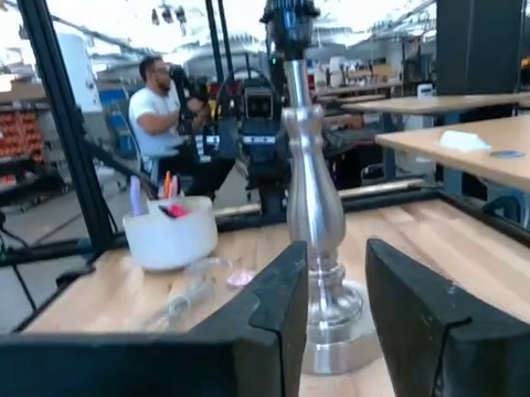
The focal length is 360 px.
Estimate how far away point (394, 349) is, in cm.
8.3
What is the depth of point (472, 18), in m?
2.319
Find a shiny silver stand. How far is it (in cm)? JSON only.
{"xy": [342, 347], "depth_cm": 33.8}
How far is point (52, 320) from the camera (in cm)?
49.8
